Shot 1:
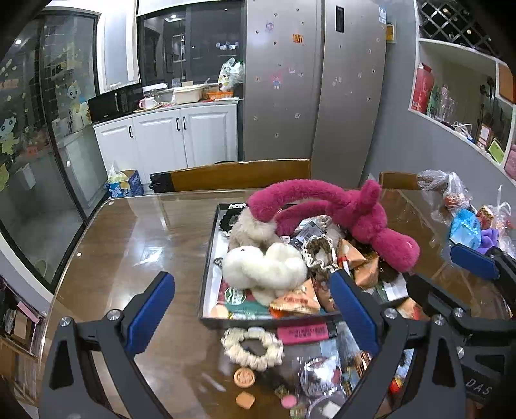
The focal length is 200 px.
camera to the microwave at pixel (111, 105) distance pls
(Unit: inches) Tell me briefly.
45.0 inches from the camera.
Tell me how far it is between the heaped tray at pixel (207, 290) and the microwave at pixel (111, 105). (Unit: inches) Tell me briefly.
About 69.2 inches apart.
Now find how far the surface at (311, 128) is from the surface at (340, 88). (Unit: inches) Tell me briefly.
Approximately 13.4 inches.
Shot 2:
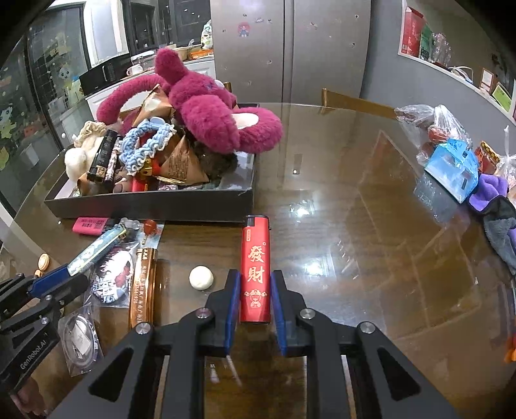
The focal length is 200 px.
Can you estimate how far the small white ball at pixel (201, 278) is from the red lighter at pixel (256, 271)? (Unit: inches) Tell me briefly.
Around 1.9 inches, point to point.
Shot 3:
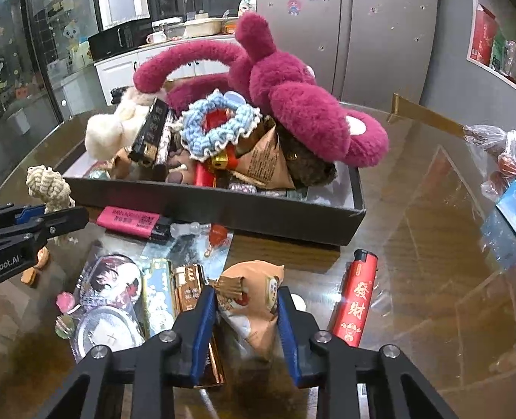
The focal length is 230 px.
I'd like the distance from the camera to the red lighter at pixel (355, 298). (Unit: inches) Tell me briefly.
Roughly 5.2 inches from the viewpoint.
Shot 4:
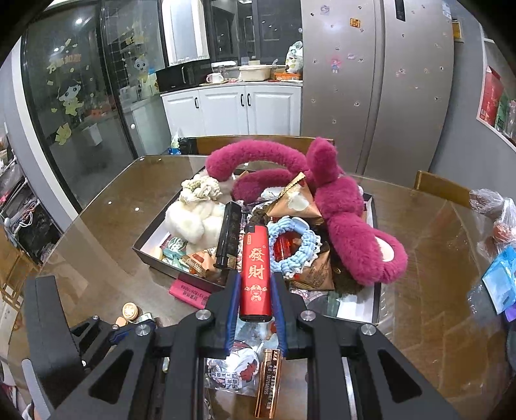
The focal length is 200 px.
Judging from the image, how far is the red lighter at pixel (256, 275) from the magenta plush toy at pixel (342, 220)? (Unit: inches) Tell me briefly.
Roughly 4.3 inches in a straight line.
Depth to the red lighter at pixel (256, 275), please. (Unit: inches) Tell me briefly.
Roughly 4.7 inches from the viewpoint.
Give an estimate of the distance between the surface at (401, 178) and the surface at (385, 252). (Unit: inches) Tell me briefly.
Estimated: 48.7 inches.
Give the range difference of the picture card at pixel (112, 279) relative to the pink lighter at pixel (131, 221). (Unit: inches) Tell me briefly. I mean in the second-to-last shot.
Something like -1.4 inches.
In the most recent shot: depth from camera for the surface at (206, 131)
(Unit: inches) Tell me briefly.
It's 69.4 inches away.
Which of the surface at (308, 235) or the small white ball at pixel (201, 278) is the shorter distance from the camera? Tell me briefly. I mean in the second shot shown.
Looks like the small white ball at pixel (201, 278).
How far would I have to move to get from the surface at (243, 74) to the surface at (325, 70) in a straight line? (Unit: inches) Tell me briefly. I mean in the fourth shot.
Approximately 32.9 inches.
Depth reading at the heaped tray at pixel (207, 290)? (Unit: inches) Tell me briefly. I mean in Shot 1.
Its depth is about 9.6 inches.
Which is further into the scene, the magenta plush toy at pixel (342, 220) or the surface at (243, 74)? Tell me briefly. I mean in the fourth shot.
The surface at (243, 74).
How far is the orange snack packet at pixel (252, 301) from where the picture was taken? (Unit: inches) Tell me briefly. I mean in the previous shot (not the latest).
Depth: 4.4 inches.
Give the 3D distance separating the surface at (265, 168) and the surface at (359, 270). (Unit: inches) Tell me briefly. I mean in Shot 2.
approx 6.3 inches
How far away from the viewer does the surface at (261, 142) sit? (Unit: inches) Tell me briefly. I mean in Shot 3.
7.0 inches.
